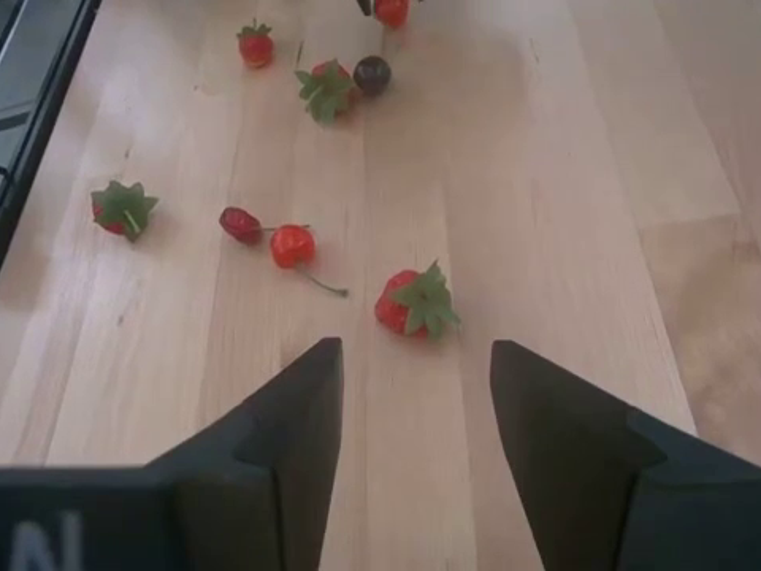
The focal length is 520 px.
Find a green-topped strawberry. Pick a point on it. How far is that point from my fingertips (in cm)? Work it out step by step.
Where the fingertips would meet: pixel (423, 372), depth ≈ 10.9 cm
Green-topped strawberry: pixel (119, 203), depth ≈ 32.8 cm
Ahead = object depth - fingertip depth = 32.8 - 10.9 = 21.9 cm
Right of the fingertips ≈ -17.3 cm
Down from the fingertips ≈ -7.1 cm
Distance = √(ahead² + right² + down²) = √(21.9² + (-17.3)² + (-7.1)²) = 28.8 cm
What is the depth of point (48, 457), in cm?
28.5
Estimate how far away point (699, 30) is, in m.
0.30
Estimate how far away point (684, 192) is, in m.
0.25
